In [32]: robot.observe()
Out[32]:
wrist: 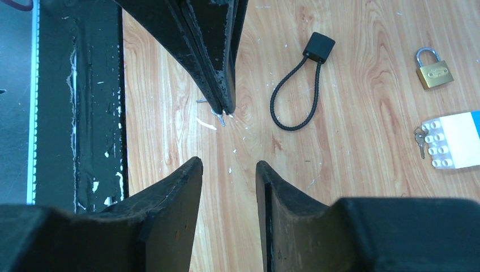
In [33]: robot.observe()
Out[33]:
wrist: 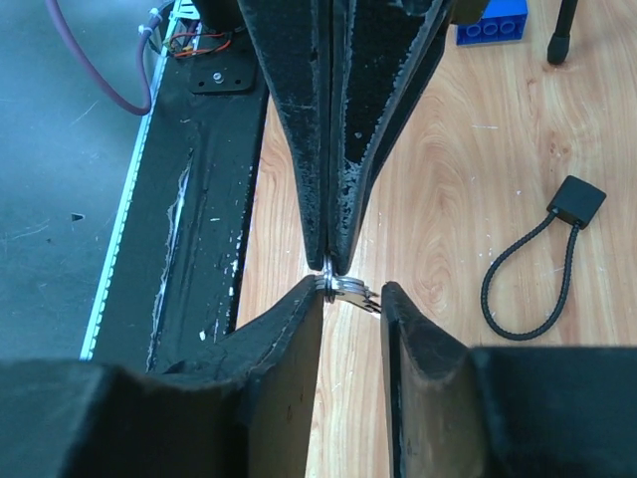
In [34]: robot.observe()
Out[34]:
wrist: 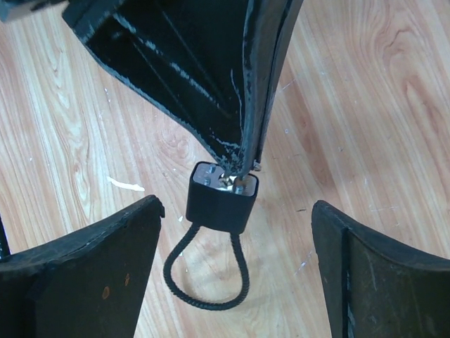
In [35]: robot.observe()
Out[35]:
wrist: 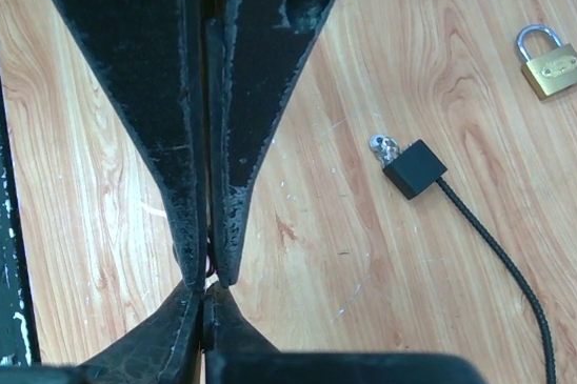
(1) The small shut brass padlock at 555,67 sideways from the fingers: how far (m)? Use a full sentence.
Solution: The lateral move that lines the hand up with the small shut brass padlock at 555,67 is 0.255 m to the right.
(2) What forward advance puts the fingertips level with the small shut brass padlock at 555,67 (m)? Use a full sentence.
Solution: Along the gripper's pointing direction, the small shut brass padlock at 555,67 lies ahead of the fingertips by 0.230 m.
